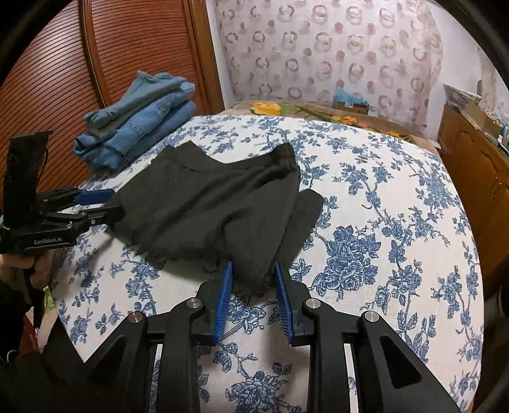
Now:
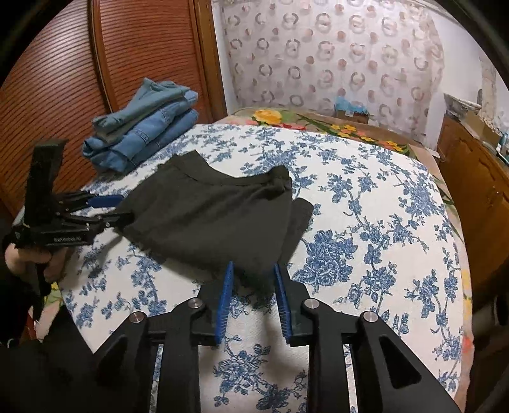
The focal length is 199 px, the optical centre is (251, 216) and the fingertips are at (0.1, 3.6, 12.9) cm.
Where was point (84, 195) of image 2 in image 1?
[71, 192]
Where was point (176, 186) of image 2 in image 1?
[171, 178]
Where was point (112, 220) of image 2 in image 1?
[98, 217]
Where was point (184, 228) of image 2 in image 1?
[180, 220]
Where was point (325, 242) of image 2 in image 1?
[346, 240]
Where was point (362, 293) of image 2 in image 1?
[389, 296]
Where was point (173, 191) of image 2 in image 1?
[168, 182]
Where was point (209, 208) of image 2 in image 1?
[207, 196]
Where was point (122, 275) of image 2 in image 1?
[115, 283]
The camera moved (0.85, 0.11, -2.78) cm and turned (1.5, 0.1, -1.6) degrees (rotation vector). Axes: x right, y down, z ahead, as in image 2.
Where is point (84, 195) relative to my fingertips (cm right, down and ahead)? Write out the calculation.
In image 1: (71, 192)
Lens distortion: too large to triangulate
Depth ≈ 20.9 cm
Right of the camera ≈ -24.1 cm
Down from the camera ≈ -3.0 cm
Offset = (right, down, depth) - fingertips = (-24.1, -3.0, 20.9) - (0.1, 3.6, 12.9) = (-24.2, -6.6, 8.0) cm
Between the fingers? no
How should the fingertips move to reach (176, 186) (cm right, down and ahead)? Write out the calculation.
In image 1: (171, 178)
Lens distortion: small
With the camera's turn undone = (171, 178) rotated by (-1.5, -0.1, 1.6) degrees = (172, 181)
Shift in y = 181 - 186 = -5 px, too small to triangulate
Depth ≈ 23.3 cm
Right of the camera ≈ -9.5 cm
Down from the camera ≈ -3.8 cm
Offset = (right, down, depth) - fingertips = (-9.5, -3.8, 23.3) - (0.1, 3.6, 12.9) = (-9.6, -7.4, 10.4) cm
Between the fingers? no
